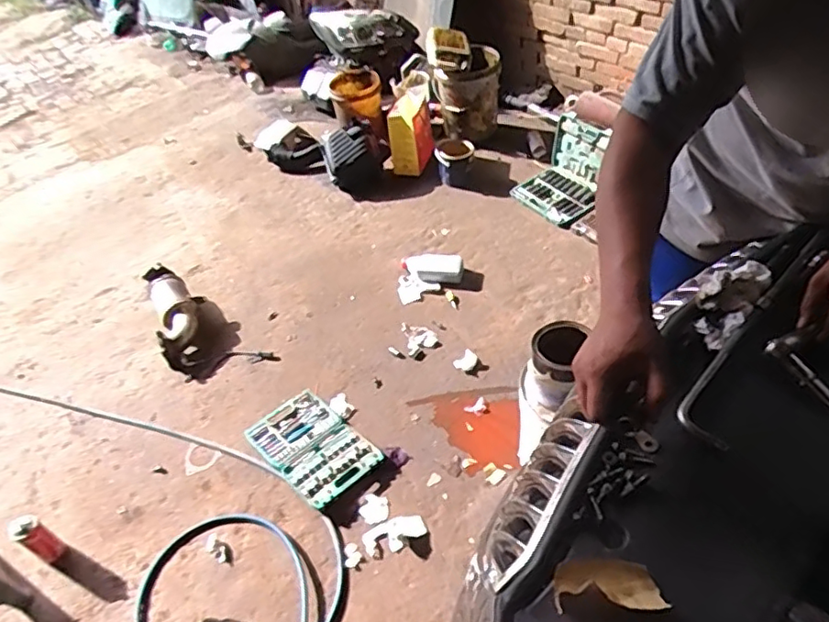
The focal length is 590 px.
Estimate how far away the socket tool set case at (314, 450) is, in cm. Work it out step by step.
Edge pixels: (271, 411), (352, 485)
True span: about 33.3 cm
Span in pixels = sqrt((352 - 271)^2 + (485 - 411)^2) = 110 px
Depth = focal length * true span / span in pixels = 590 * 33.3 / 110 = 178.6 cm
